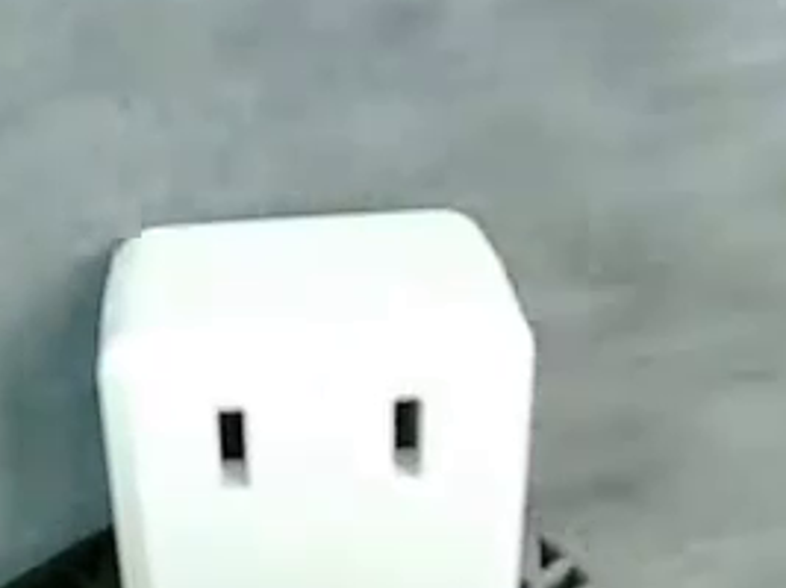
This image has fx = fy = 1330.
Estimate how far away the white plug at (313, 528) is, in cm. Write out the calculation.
Real size ~ 3.0 cm
Edge pixels: (119, 539), (522, 517)
Size in the image = sqrt((522 - 119)**2 + (539 - 517)**2) = 404 px
Depth = focal length * real size / size in the image = 1330 * 3.0 / 404 = 9.9 cm
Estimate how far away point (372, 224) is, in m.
0.102
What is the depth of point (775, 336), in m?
0.109
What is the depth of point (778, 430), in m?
0.113
